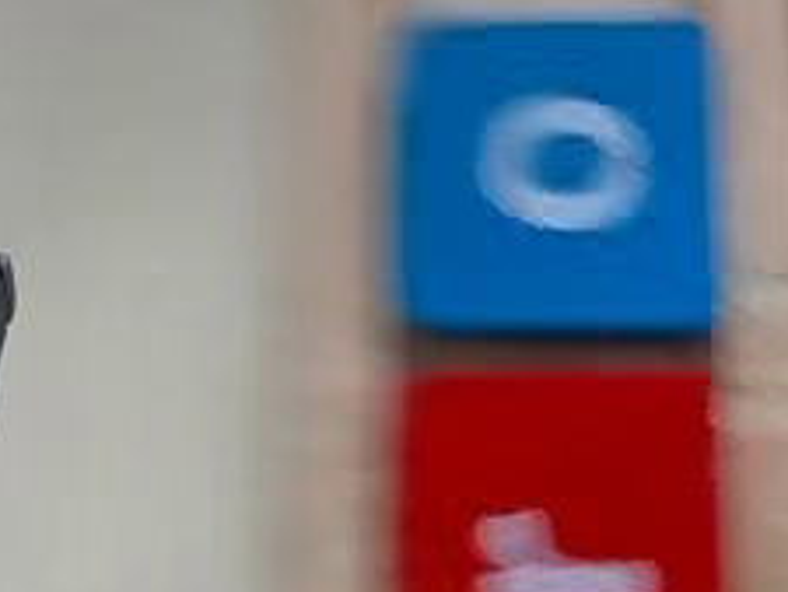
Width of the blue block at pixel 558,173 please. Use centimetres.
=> 3.1 centimetres or so.
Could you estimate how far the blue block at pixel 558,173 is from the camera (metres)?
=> Approximately 0.136 metres.
